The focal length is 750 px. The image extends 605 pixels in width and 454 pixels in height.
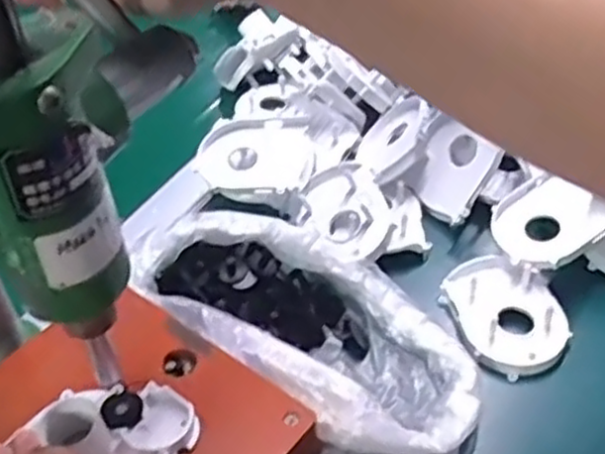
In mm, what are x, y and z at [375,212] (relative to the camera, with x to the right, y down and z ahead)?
(51, -10, 516)

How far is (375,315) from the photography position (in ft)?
1.56

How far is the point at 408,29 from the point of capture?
0.29 metres

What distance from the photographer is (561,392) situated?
536mm

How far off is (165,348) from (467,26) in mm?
222

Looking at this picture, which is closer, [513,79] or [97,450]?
[513,79]

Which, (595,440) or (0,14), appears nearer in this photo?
(0,14)

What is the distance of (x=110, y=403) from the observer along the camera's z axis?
364 millimetres

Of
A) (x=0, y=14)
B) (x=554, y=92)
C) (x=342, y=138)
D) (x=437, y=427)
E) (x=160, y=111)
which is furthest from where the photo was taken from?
(x=160, y=111)

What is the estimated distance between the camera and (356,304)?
0.48 metres

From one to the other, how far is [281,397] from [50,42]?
20.4 centimetres

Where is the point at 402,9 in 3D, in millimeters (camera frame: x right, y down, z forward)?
(38, -82, 283)

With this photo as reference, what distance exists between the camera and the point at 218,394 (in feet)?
1.21

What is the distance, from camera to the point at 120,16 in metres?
0.31

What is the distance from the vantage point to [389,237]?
0.50m

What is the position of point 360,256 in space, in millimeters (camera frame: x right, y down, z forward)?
(39, 19, 495)

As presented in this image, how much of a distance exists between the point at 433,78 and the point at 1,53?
0.527ft

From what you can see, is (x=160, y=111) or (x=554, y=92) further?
(x=160, y=111)

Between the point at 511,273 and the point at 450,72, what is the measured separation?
236mm

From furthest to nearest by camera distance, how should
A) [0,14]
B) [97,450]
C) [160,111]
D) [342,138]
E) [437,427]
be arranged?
[160,111], [342,138], [437,427], [97,450], [0,14]

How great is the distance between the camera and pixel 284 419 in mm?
360

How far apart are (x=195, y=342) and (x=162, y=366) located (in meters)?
0.02

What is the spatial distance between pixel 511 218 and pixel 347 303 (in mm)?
126
